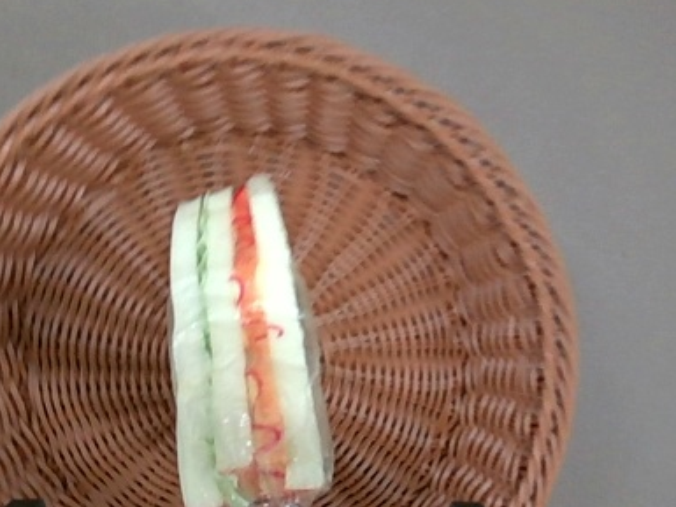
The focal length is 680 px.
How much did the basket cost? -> The photo doesn't show a price, so I can't tell.
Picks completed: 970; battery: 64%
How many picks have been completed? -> 970 picks
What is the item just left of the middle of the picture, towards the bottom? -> A wrapped sandwich
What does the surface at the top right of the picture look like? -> A plain grey surface
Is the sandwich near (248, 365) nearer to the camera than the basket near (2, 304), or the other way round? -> the sandwich
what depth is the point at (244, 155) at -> about 12.9 inches
